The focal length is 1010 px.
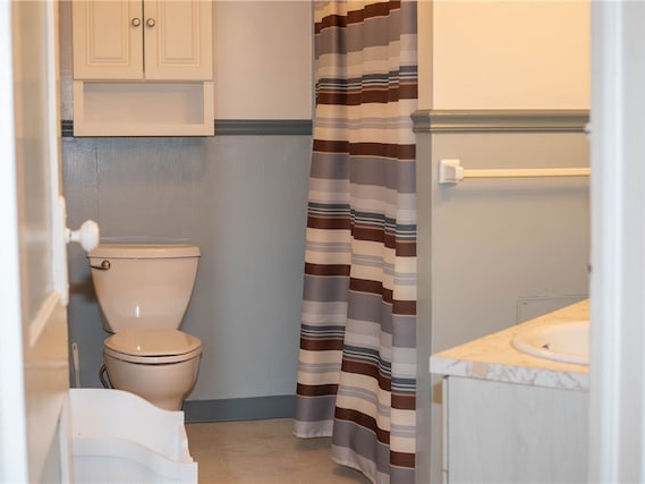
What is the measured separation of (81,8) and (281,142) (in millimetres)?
969

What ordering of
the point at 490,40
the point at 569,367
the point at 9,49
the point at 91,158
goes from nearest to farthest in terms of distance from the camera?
the point at 9,49 → the point at 569,367 → the point at 490,40 → the point at 91,158

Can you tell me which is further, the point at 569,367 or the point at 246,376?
the point at 246,376

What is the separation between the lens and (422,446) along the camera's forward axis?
9.88 ft

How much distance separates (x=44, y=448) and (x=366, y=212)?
7.44 feet

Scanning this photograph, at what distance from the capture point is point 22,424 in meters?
1.02

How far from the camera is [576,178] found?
10.1 feet

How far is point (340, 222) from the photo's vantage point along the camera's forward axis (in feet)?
12.2

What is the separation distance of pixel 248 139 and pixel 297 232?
1.45 feet

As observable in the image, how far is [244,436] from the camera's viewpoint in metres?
4.07

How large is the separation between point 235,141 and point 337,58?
0.70 metres

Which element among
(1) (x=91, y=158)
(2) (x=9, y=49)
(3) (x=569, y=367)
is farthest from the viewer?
(1) (x=91, y=158)

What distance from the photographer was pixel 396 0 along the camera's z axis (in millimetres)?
3158

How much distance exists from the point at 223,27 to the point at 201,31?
27 cm

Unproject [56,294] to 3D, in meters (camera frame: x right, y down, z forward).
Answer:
(-0.38, 0.07, 1.44)

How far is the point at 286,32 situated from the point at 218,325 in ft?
4.12

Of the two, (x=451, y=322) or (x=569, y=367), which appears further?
(x=451, y=322)

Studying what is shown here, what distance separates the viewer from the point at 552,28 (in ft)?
9.88

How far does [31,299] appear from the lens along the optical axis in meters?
1.15

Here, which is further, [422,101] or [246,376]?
[246,376]

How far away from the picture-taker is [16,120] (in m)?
1.03

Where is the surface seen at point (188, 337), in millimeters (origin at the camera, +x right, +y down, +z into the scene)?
(-492, 350, 3726)

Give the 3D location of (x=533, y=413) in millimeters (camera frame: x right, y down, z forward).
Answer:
(342, 277, 1649)
